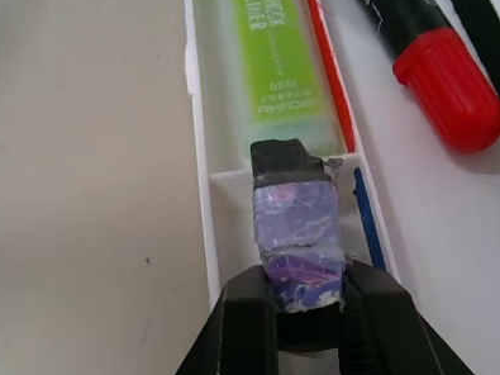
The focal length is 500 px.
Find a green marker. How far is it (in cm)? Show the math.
Pixel: (277, 91)
Opposite edges: (225, 54), (311, 35)
Span in the image = √((311 − 225)² + (54 − 35)²) = 88 px
Physical span ≈ 2.3 cm
Distance = focal length × physical span / span in the image = 500 × 2.3 / 88 = 13.1 cm
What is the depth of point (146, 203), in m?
0.141
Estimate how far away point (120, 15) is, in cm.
17.8
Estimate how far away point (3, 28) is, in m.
0.179
